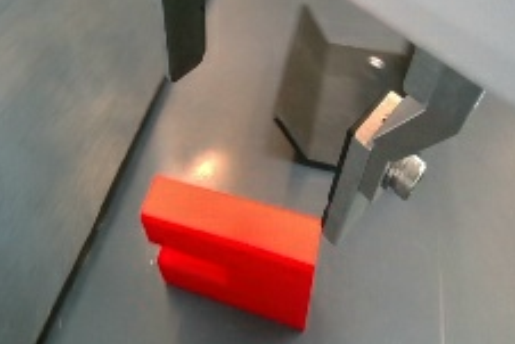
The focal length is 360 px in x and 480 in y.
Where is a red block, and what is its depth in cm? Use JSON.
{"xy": [244, 254], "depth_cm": 19.4}
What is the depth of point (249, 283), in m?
0.21
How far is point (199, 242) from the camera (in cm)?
20.2
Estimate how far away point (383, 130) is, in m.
0.10
